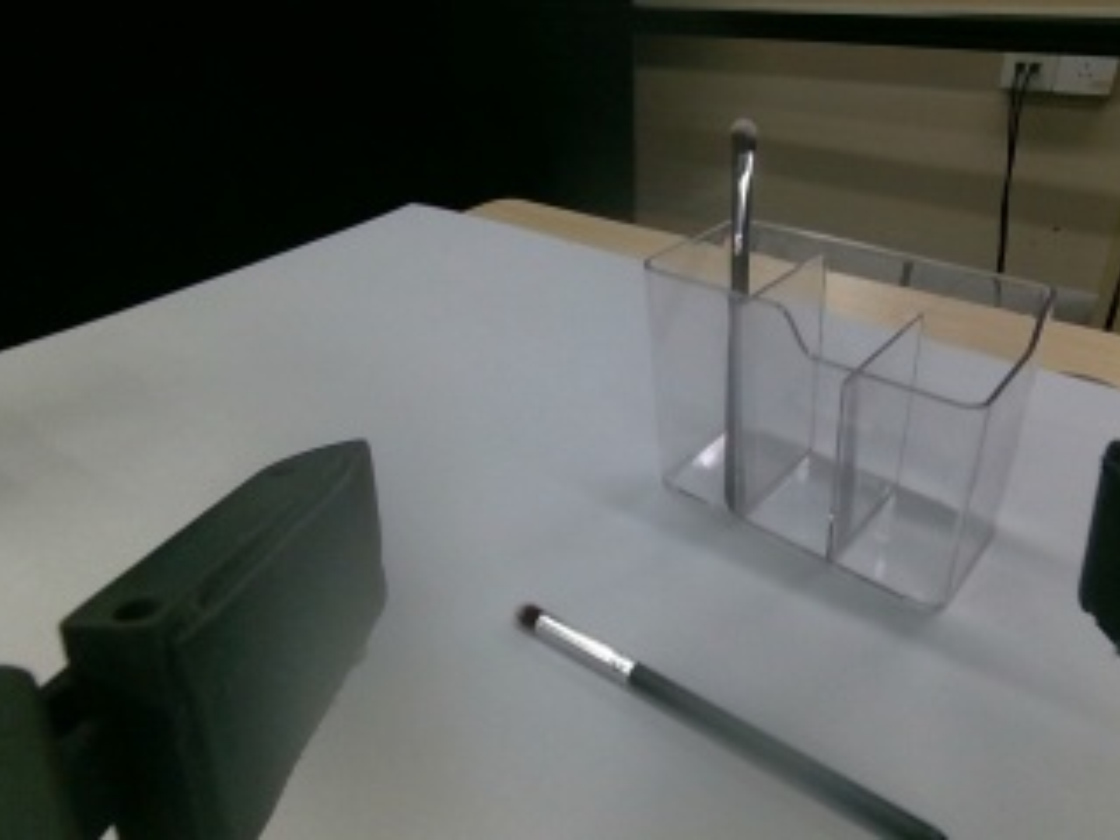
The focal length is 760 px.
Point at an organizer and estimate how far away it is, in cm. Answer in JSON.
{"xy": [869, 383], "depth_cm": 23.1}
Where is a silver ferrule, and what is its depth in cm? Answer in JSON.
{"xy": [579, 645], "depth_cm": 25.5}
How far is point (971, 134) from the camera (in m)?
1.378
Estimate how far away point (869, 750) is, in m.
0.222
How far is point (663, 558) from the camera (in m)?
0.293
